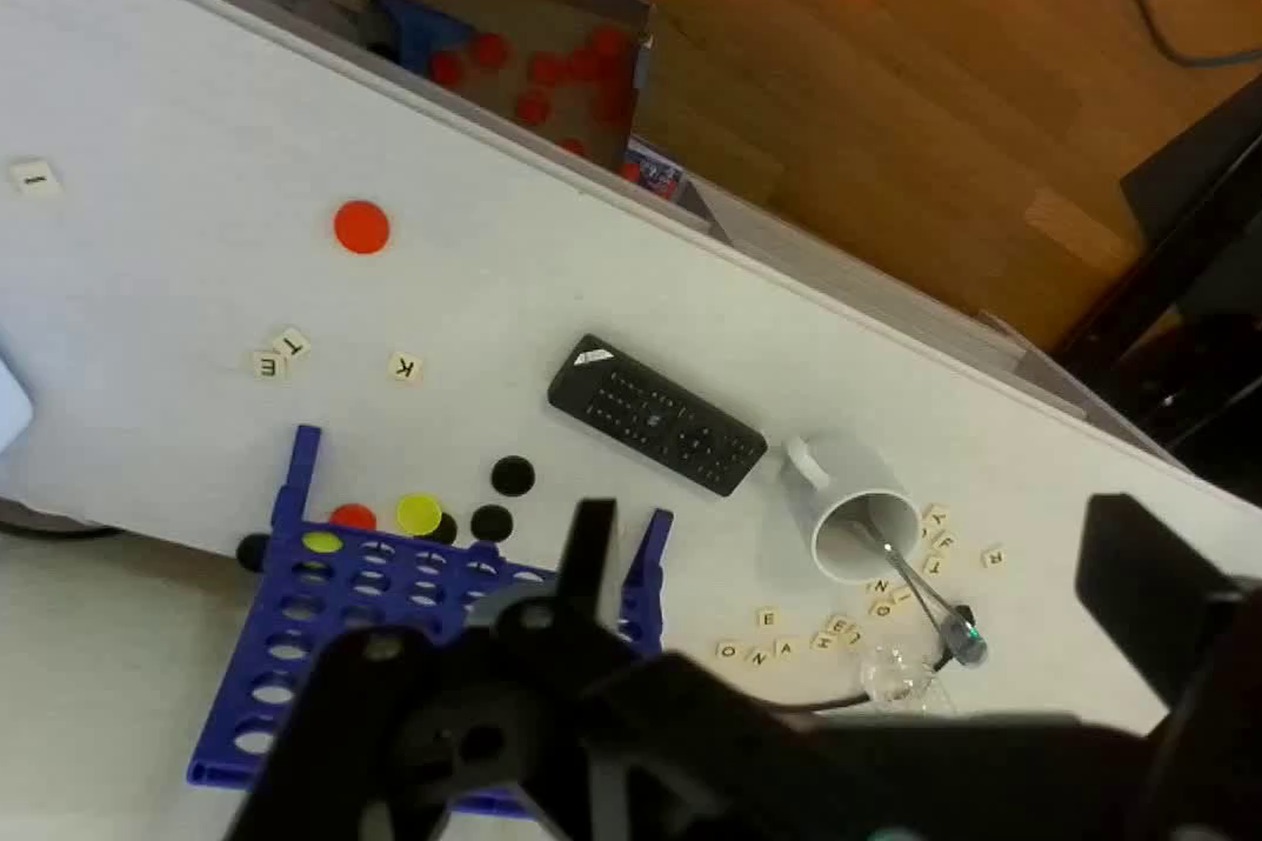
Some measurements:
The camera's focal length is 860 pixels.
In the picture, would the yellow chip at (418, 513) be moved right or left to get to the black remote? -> right
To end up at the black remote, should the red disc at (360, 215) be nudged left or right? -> right
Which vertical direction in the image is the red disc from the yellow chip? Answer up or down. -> up
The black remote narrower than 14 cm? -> yes
